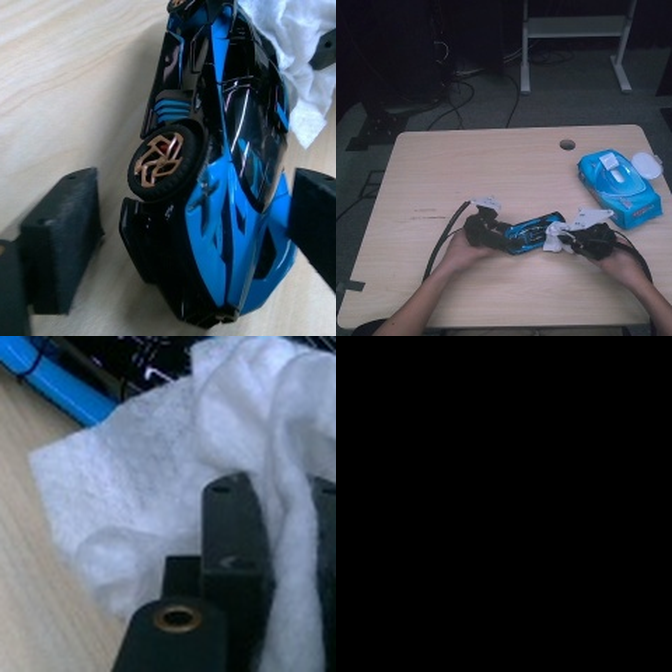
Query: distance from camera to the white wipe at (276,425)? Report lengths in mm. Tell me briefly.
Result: It's 99 millimetres away.
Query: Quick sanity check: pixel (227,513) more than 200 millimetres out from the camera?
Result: no
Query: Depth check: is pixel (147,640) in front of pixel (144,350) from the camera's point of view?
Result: yes
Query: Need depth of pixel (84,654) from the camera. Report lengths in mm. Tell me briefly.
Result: About 131 millimetres.
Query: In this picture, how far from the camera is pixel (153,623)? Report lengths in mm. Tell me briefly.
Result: It's 69 millimetres away.
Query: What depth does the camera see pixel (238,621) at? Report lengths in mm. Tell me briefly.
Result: Around 76 millimetres.
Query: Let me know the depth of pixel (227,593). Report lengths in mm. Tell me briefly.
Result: The camera is 75 millimetres from pixel (227,593).
